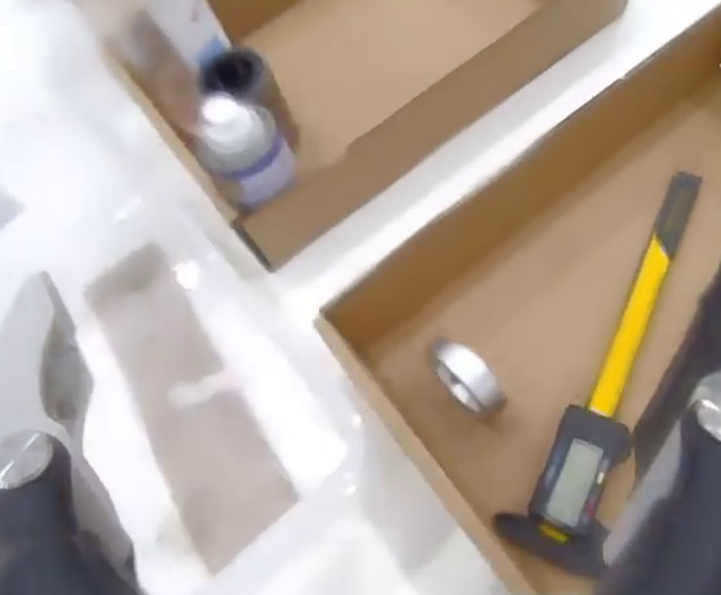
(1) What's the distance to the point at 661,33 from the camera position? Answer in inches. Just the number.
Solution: 16.5
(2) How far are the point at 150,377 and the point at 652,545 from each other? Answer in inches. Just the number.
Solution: 14.5
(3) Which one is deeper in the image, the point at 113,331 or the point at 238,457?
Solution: point at 113,331
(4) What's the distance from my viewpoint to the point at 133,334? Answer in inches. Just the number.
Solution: 16.4
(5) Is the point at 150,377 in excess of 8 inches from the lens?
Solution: yes
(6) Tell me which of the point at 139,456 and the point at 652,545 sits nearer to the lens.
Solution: point at 652,545
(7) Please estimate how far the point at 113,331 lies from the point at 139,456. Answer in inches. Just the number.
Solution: 3.4
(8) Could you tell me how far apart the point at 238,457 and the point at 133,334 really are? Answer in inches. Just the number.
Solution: 4.5
